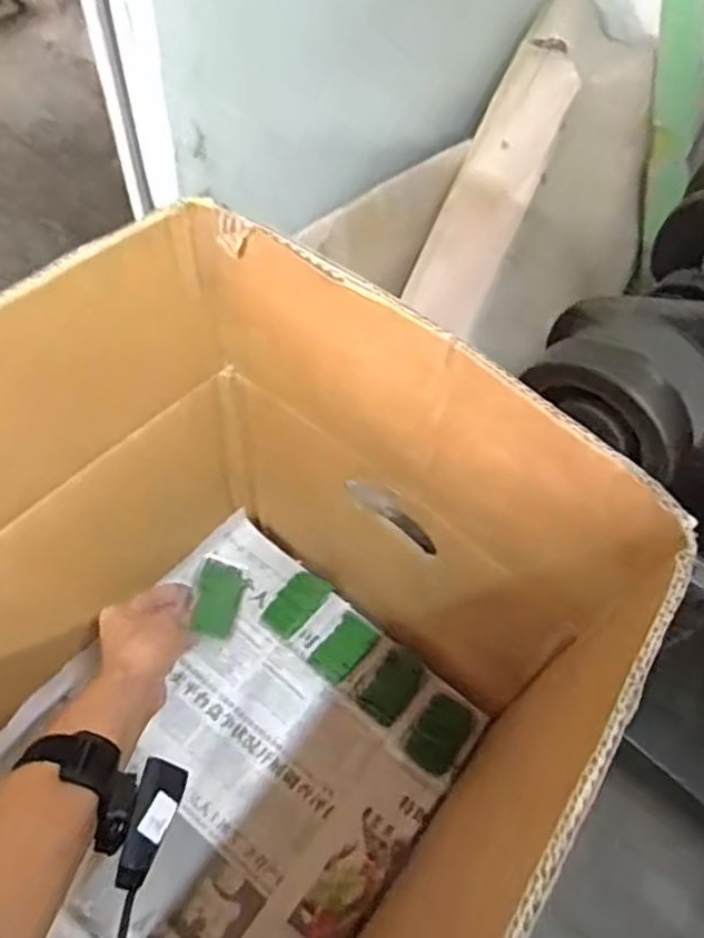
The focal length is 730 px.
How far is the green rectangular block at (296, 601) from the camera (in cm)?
69.4
